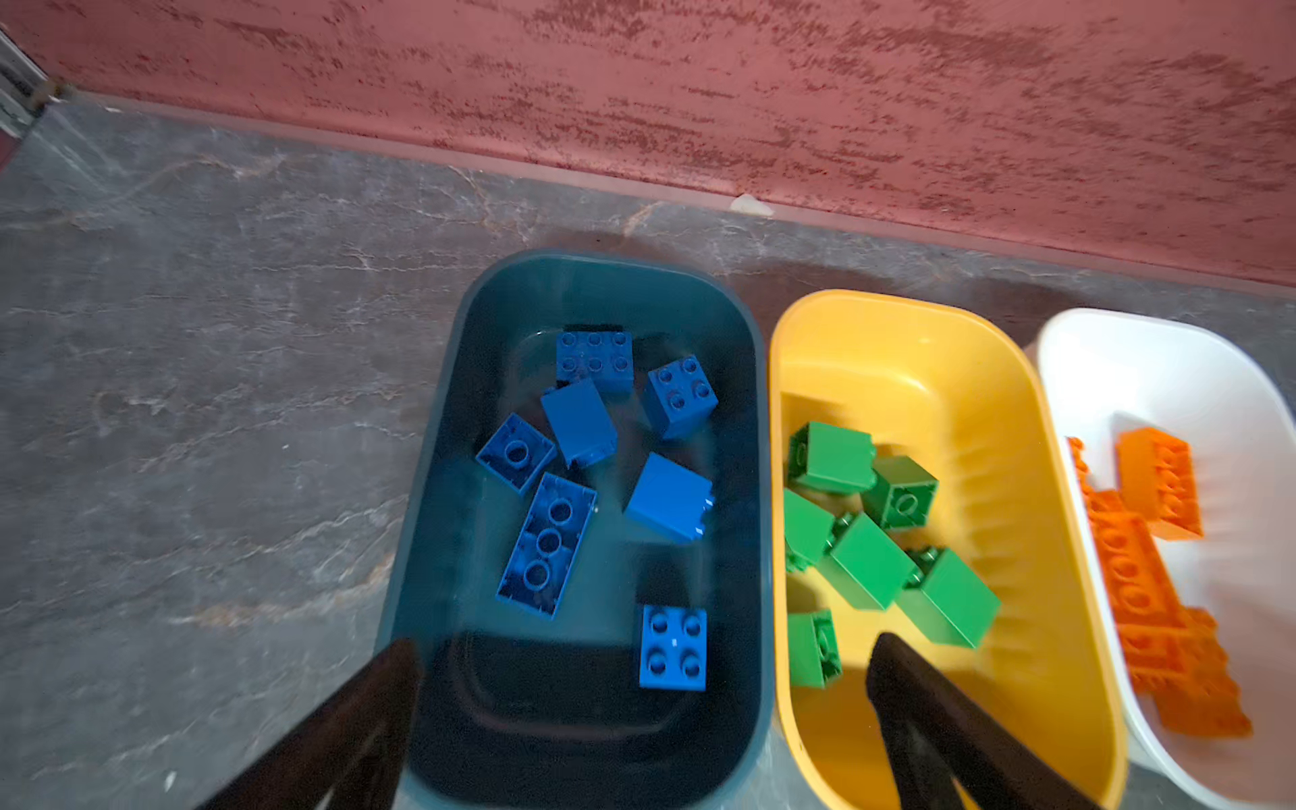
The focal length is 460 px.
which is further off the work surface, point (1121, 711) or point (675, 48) point (675, 48)
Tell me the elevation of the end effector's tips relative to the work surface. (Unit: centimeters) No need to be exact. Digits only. 17
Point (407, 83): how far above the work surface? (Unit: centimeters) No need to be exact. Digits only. 3
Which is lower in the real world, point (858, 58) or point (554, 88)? point (554, 88)
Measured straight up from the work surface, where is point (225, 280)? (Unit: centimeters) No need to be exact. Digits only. 0
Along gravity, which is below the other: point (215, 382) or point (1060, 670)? point (215, 382)
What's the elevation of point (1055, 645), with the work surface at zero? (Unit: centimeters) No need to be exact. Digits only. 5
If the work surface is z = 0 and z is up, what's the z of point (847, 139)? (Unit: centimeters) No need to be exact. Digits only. 5
